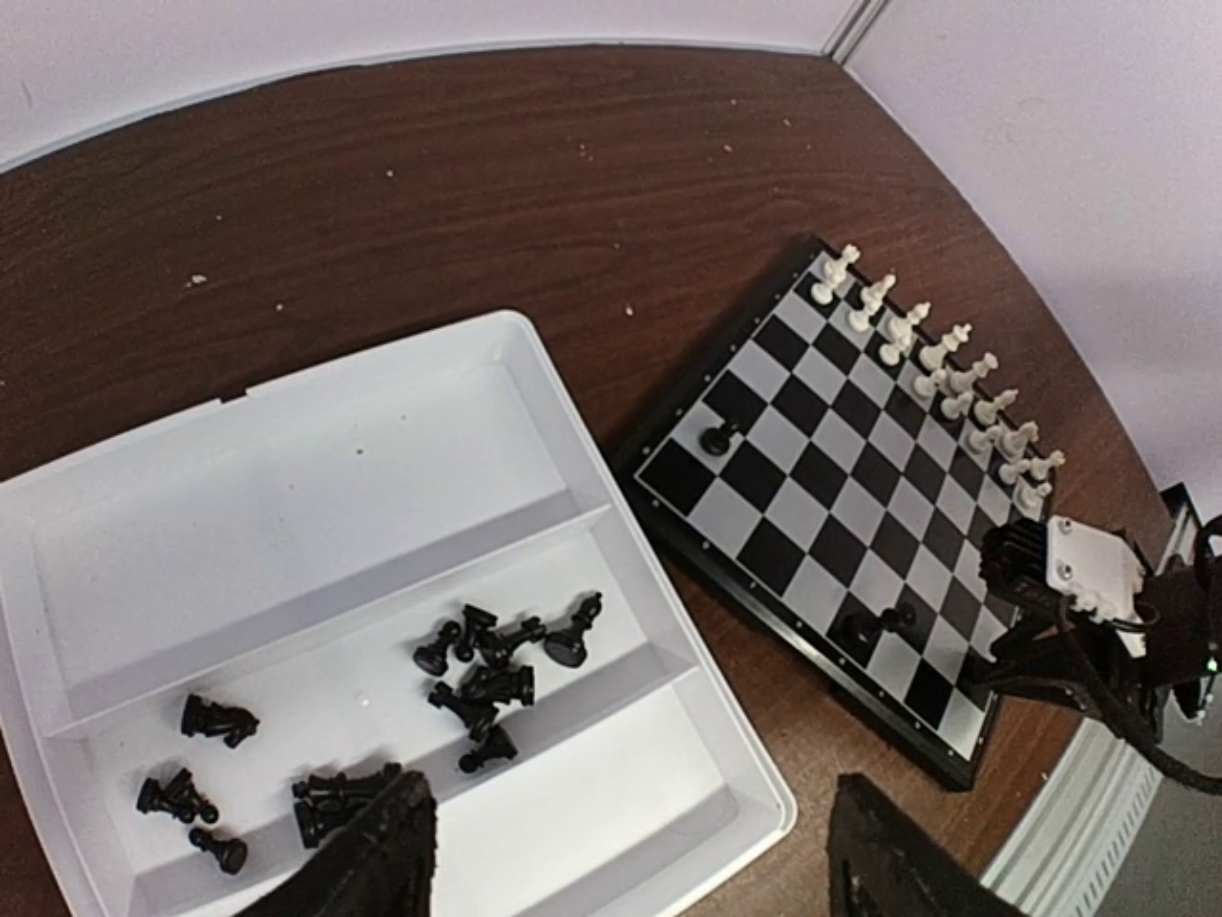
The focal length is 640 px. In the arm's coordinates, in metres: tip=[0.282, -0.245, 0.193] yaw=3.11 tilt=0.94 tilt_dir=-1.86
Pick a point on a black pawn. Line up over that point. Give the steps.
Black pawn: at (231, 851)
Spot straight below the gripper: (492, 793)
Error right in the image: about -0.107 m
Error up in the image: about -0.037 m
Image right, in the arm's axes = (cos(yaw), sin(yaw)) = (cos(3.11), sin(3.11)) = (-1.000, 0.032)
Image up, in the arm's axes = (-sin(yaw), cos(yaw)) = (-0.032, -1.000)
Move = error right * image right + error up * image up = -0.107 * (-1.000, 0.032) + (-0.037) * (-0.032, -1.000) = (0.108, 0.034) m
Goal = tip + move = (0.282, -0.245) + (0.108, 0.034) = (0.390, -0.211) m
Distance to move = sqrt(0.108^2 + 0.034^2) = 0.113 m
Lined up to begin with (within 0.02 m)? 0.113 >= 0.02, so no
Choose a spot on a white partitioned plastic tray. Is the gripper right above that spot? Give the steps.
White partitioned plastic tray: at (256, 553)
Spot straight below the gripper: (492, 793)
Error right in the image: about -0.114 m
Error up in the image: about 0.089 m
Image right, in the arm's axes = (cos(yaw), sin(yaw)) = (cos(3.11), sin(3.11)) = (-1.000, 0.032)
Image up, in the arm's axes = (-sin(yaw), cos(yaw)) = (-0.032, -1.000)
Move = error right * image right + error up * image up = -0.114 * (-1.000, 0.032) + 0.089 * (-0.032, -1.000) = (0.111, -0.093) m
Goal = tip + move = (0.282, -0.245) + (0.111, -0.093) = (0.393, -0.338) m
Distance to move = sqrt(0.111^2 + (-0.093)^2) = 0.145 m
Lined up (within 0.02 m)? 0.145 >= 0.02, so no
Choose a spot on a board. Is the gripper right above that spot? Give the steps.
Board: at (850, 505)
Spot straight below the gripper: (492, 793)
Error right in the image: about 0.186 m
Error up in the image: about 0.153 m
Image right, in the arm's axes = (cos(yaw), sin(yaw)) = (cos(3.11), sin(3.11)) = (-1.000, 0.032)
Image up, in the arm's axes = (-sin(yaw), cos(yaw)) = (-0.032, -1.000)
Move = error right * image right + error up * image up = 0.186 * (-1.000, 0.032) + 0.153 * (-0.032, -1.000) = (-0.191, -0.147) m
Goal = tip + move = (0.282, -0.245) + (-0.191, -0.147) = (0.091, -0.392) m
Distance to move = sqrt((-0.191)^2 + (-0.147)^2) = 0.241 m
Lined up (within 0.02 m)? 0.241 >= 0.02, so no
